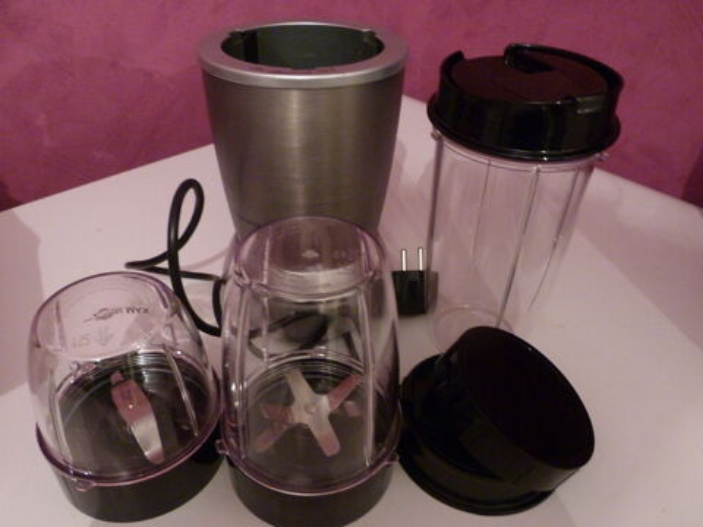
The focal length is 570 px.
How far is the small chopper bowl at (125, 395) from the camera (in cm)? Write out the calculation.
Opposite edges: (125, 270), (125, 522)
Actual span: about 12.5 cm
Span in the image = 522 - 270 = 252 px
Distance = focal length * actual span / span in the image = 570 * 12.5 / 252 = 28.3 cm
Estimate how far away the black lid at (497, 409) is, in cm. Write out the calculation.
Opposite edges: (399, 435), (594, 435)
Actual span: about 10.3 cm
Span in the image = 594 - 399 = 195 px
Distance = focal length * actual span / span in the image = 570 * 10.3 / 195 = 30.1 cm
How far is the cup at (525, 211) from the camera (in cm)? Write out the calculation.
Opposite edges: (521, 43), (517, 330)
Actual span: about 17.1 cm
Span in the image = sqrt((521 - 517)^2 + (330 - 43)^2) = 287 px
Distance = focal length * actual span / span in the image = 570 * 17.1 / 287 = 34.0 cm
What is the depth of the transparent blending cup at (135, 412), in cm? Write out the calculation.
Opposite edges: (124, 270), (124, 522)
Actual span: about 12.5 cm
Span in the image = 522 - 270 = 252 px
Distance = focal length * actual span / span in the image = 570 * 12.5 / 252 = 28.3 cm
